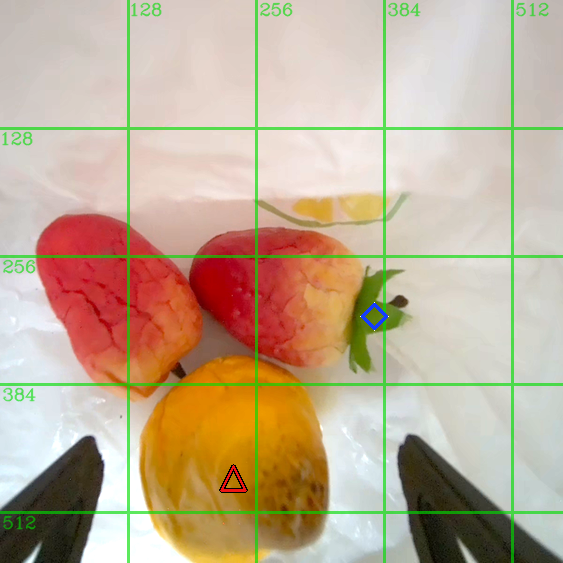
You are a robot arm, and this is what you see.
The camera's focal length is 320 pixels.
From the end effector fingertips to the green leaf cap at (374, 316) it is seven centimetres.
